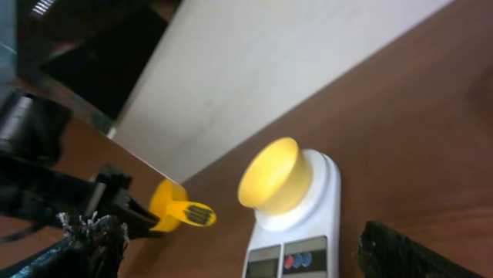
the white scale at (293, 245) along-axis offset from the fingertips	6.2 inches.
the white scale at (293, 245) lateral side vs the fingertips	Right.
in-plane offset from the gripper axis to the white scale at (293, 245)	Right 2.4 inches, down 7.2 inches.
